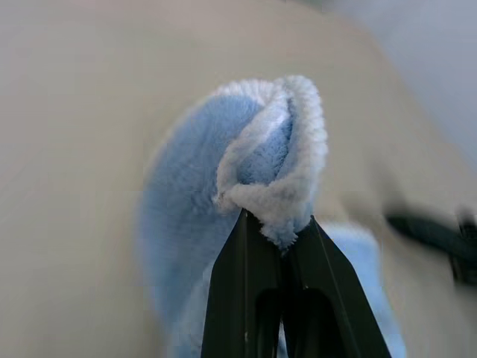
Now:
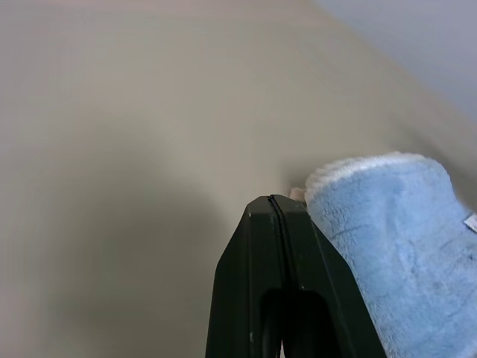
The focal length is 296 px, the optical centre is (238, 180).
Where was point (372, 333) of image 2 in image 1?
on the gripper
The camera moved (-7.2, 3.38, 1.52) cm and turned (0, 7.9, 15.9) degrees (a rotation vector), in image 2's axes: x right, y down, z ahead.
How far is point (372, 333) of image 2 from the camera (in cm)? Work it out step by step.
In image 1: it moves with the camera, so can't triangulate
Estimated depth ≈ 5.5 cm
